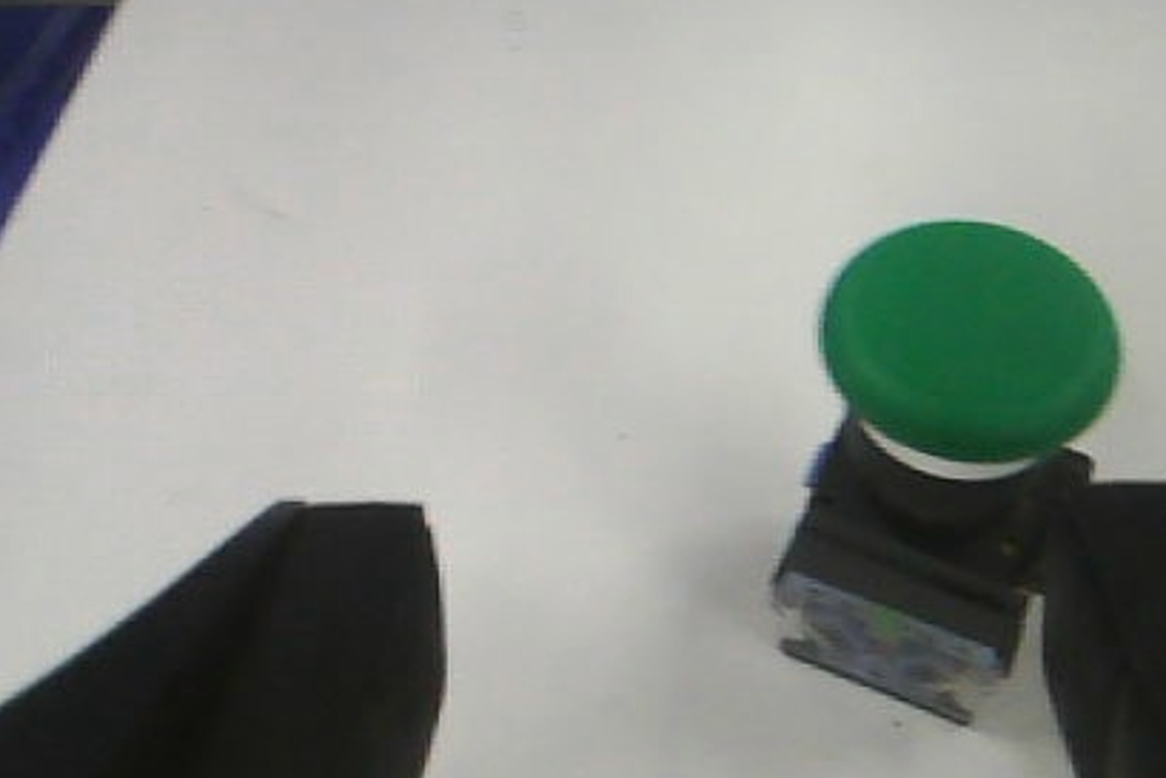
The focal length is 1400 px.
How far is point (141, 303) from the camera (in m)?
0.27
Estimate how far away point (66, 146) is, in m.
0.30
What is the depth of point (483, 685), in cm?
21.5
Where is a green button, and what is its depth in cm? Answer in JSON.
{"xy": [973, 340], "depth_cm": 17.4}
